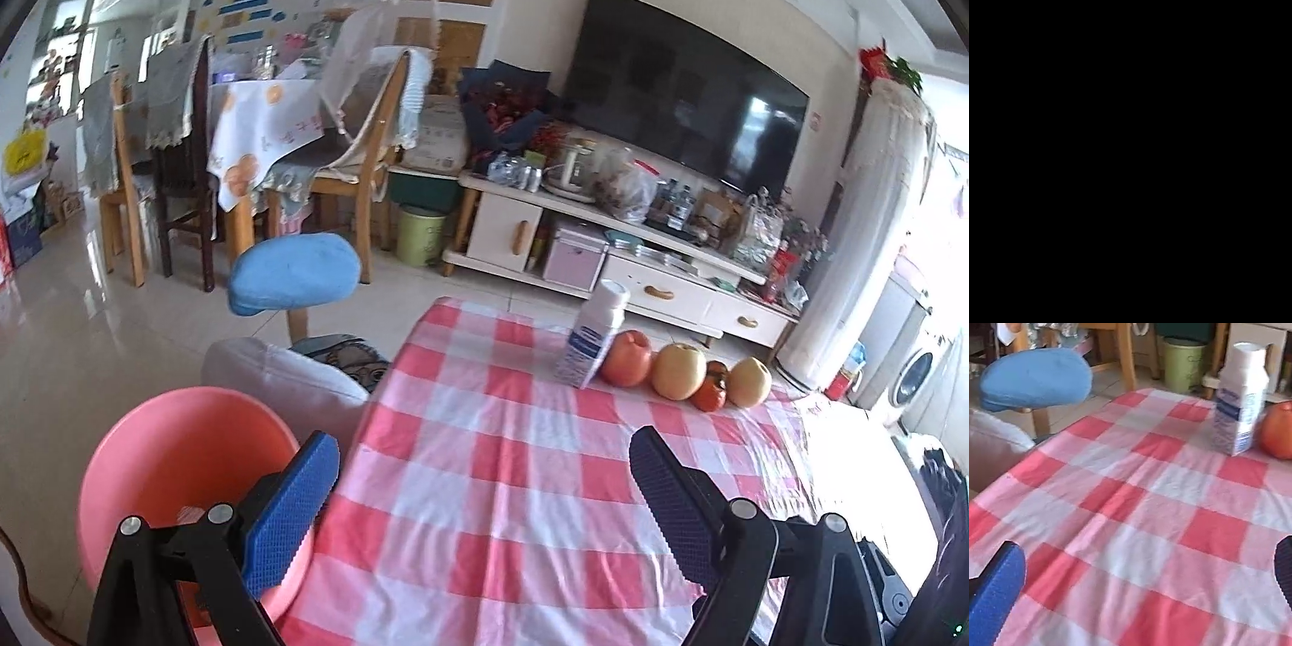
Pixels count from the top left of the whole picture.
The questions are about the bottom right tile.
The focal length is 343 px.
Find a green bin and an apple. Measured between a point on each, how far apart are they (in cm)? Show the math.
Green bin: at (1182, 361), depth: about 158.3 cm
Apple: at (1288, 429), depth: about 38.7 cm
Offset across the image: about 39.4 cm
Depth offset = 158.3 - 38.7 = 119.6 cm
Straight-line distance = sqrt(offset across the image^2 + depth offset^2) = sqrt(39.4^2 + 119.6^2) = 125.9 cm
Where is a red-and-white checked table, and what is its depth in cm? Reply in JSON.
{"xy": [1166, 588], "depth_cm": 25.8}
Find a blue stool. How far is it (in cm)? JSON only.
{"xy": [1037, 379], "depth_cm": 71.9}
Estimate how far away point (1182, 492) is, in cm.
36.1
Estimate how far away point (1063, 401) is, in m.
0.771
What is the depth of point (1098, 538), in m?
0.304
